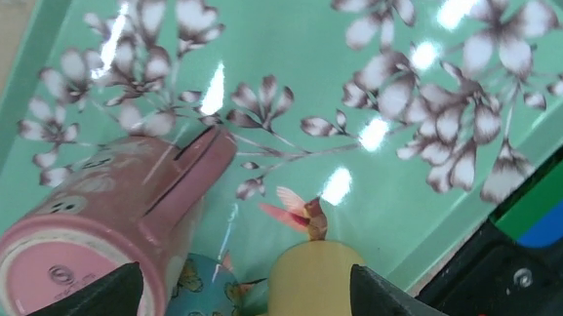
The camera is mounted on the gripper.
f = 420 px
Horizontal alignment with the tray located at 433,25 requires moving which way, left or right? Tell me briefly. Hmm, right.
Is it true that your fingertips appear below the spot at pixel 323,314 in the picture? No.
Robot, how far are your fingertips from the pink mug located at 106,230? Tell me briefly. Around 7.4 centimeters to the pink mug located at 106,230.
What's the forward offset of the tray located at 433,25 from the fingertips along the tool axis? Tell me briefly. Something like 16.2 centimeters.
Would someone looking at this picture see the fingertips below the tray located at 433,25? Yes.
